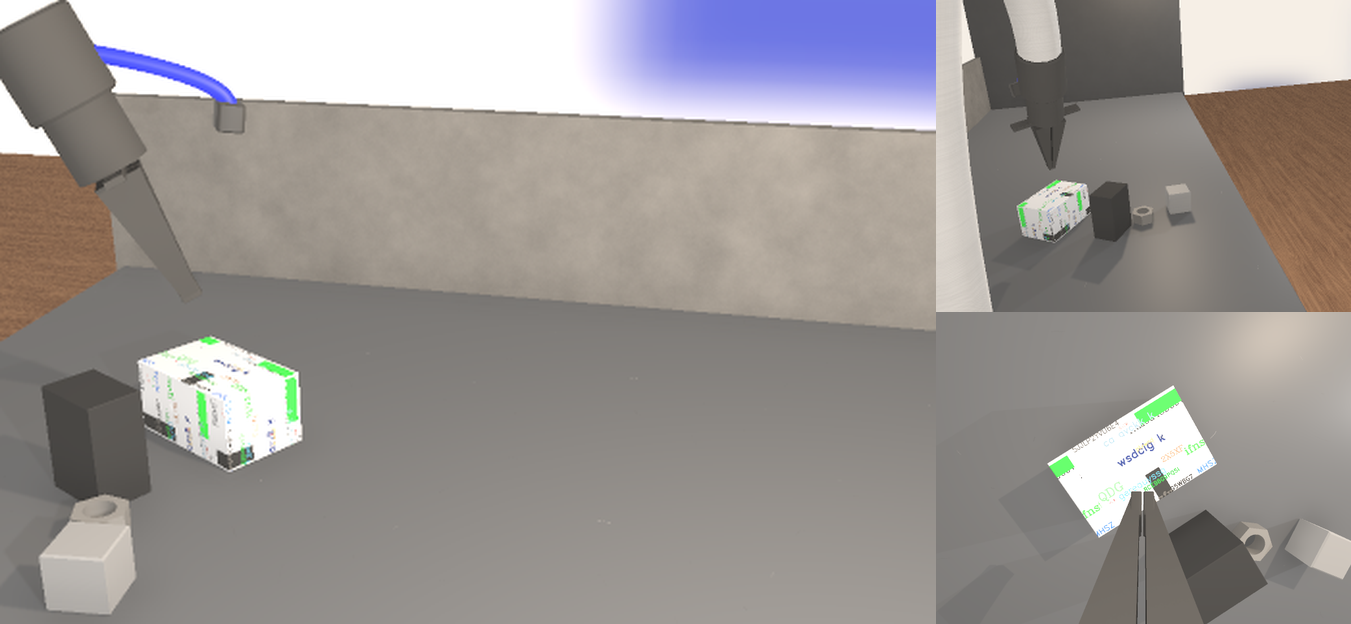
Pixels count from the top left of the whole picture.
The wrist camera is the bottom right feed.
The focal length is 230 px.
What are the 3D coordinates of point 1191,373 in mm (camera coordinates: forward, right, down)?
(258, 53, -104)

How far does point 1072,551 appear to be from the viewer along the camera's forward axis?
0.27 metres

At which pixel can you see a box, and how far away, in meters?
(1214, 565), 0.194 meters

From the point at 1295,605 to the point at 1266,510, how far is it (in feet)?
0.46

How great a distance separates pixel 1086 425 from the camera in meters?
0.26

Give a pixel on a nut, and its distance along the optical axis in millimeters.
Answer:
(1259, 541), 283 millimeters

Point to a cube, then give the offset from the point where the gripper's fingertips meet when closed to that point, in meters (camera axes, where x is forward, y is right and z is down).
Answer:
(1321,548), offset (0.116, 0.193, 0.067)

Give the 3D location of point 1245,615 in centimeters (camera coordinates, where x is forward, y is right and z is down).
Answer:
(30.7, 13.3, 19.3)

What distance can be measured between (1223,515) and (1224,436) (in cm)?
9.5

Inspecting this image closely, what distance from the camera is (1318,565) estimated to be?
0.26 metres

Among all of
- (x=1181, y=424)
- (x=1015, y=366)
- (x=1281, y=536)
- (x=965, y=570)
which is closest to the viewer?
(x=1181, y=424)

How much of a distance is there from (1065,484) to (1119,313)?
0.605ft

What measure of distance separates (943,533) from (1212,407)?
0.33 m

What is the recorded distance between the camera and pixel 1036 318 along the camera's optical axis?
0.777 feet

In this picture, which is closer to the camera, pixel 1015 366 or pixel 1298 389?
pixel 1015 366

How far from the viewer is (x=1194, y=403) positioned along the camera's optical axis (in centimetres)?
26.3

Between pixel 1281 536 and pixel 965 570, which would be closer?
pixel 965 570

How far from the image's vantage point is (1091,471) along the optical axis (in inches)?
7.77

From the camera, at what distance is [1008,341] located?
237 millimetres

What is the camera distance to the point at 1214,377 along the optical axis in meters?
0.26
